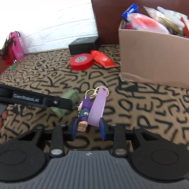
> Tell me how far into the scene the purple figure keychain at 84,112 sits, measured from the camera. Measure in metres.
0.140 m
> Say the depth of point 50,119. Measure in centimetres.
20.1 cm
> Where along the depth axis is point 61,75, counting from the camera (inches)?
11.9 in
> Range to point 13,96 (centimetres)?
9.6 cm
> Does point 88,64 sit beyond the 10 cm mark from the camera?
yes
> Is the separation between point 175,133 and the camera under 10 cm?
no
